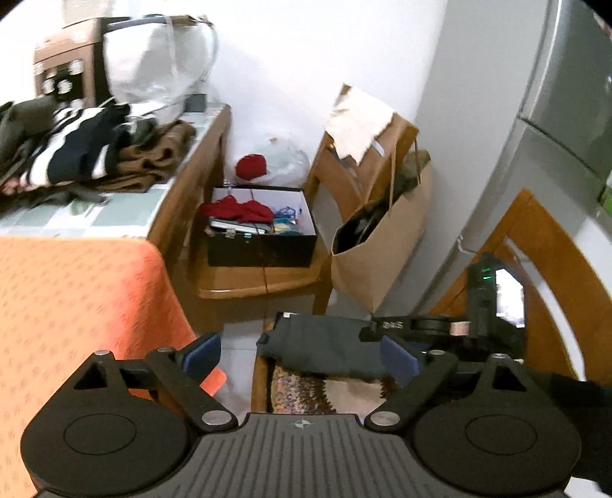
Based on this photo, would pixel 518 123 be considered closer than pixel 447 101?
Yes

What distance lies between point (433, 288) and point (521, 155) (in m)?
0.499

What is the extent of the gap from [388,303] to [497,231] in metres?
0.706

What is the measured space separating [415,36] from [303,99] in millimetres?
493

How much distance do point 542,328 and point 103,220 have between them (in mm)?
727

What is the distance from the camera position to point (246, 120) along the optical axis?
3.005 feet

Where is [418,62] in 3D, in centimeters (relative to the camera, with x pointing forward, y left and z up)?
(79.4, -42.2, 74.8)

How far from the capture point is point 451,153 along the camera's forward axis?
0.752m

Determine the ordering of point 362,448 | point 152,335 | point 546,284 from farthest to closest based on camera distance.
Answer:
1. point 546,284
2. point 152,335
3. point 362,448

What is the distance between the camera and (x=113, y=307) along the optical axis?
25.1 cm

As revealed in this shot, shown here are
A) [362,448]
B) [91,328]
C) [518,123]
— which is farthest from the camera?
[518,123]

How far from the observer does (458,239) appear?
2.439ft

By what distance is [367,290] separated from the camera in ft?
2.211

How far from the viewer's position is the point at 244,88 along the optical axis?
832 millimetres

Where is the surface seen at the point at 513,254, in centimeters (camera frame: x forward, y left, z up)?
(45.6, -41.6, 2.4)

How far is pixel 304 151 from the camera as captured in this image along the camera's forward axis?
1.001m

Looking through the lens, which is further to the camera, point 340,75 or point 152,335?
point 340,75

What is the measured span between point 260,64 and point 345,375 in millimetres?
956

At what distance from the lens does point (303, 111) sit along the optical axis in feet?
3.008

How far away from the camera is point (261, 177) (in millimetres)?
885

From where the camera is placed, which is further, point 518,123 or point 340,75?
point 340,75

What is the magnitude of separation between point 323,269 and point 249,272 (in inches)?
8.15

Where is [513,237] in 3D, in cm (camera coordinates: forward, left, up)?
(45.6, -41.6, 5.9)
